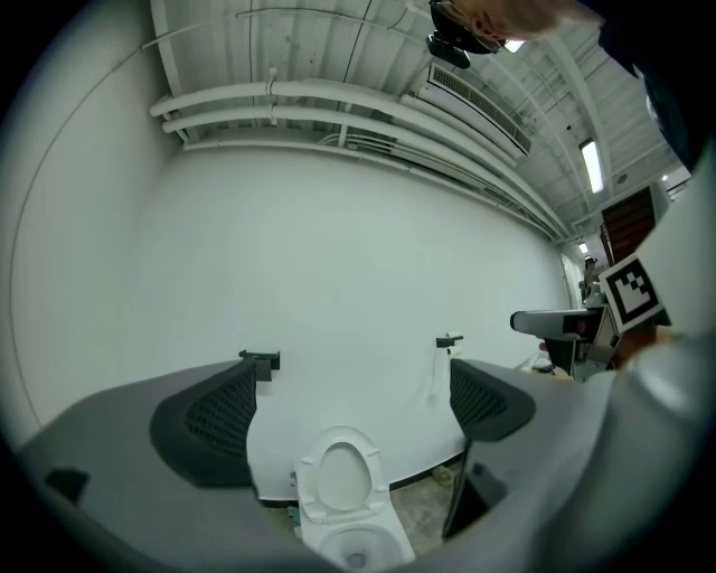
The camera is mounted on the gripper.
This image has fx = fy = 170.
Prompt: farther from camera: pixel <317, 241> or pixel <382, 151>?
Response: pixel <382, 151>

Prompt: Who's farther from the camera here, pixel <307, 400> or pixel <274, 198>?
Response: pixel <274, 198>

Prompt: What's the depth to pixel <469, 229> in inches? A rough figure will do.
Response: approximately 55 in

